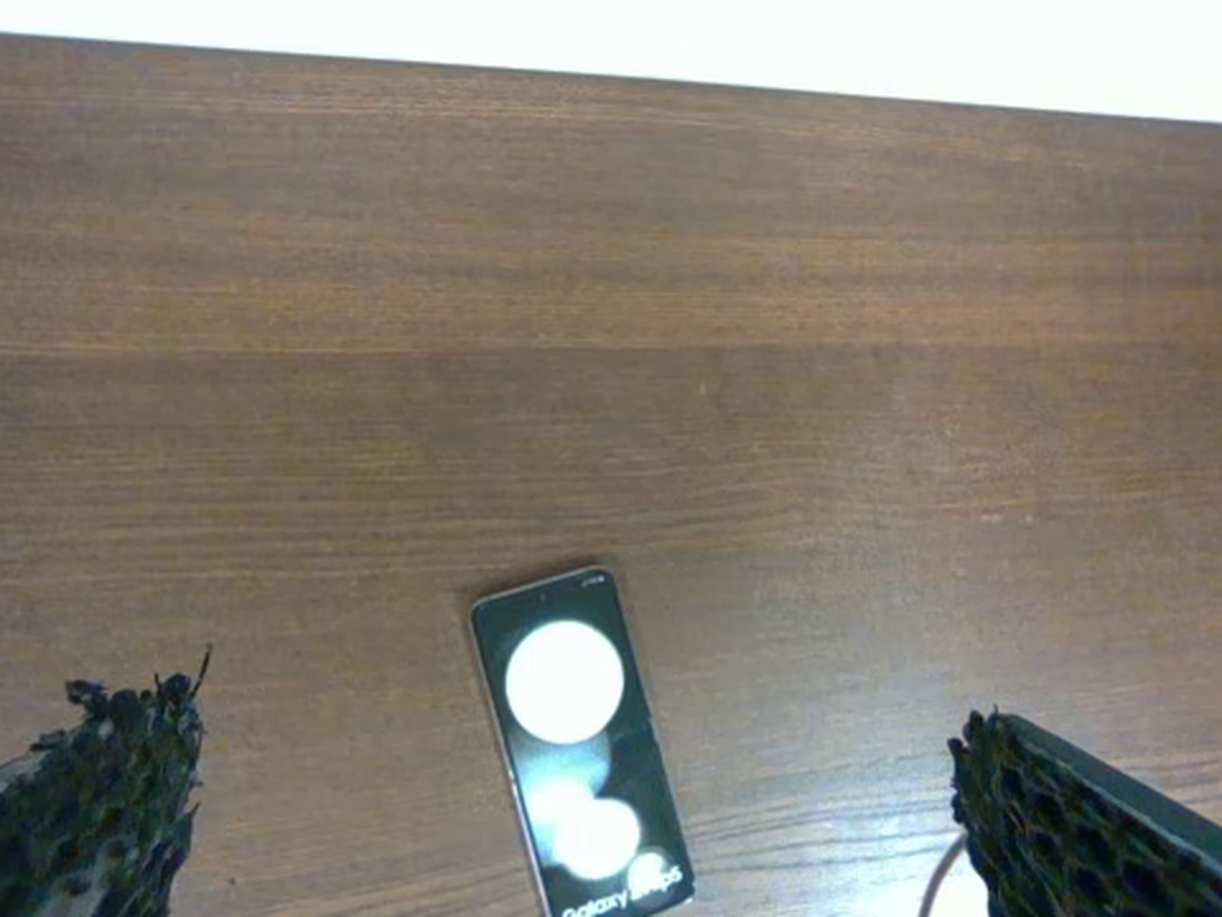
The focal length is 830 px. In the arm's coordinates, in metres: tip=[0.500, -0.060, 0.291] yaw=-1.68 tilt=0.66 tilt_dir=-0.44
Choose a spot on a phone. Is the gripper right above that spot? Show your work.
Phone: at (602, 826)
Where the gripper would land: (434, 631)
Error right in the picture: about 0.080 m
Error up in the picture: about -0.090 m
Picture right, in the arm's axes = (cos(yaw), sin(yaw)) = (cos(-1.68), sin(-1.68)) = (-0.109, -0.994)
Picture up, in the arm's axes = (-sin(yaw), cos(yaw)) = (0.994, -0.109)
Move = error right * picture right + error up * picture up = 0.080 * (-0.109, -0.994) + (-0.090) * (0.994, -0.109) = (-0.098, -0.070) m
Target = tip + move = (0.500, -0.060) + (-0.098, -0.070) = (0.402, -0.130) m
Distance to move = sqrt((-0.098)^2 + (-0.070)^2) = 0.120 m
Lined up (within 0.02 m)? 0.120 >= 0.02, so no
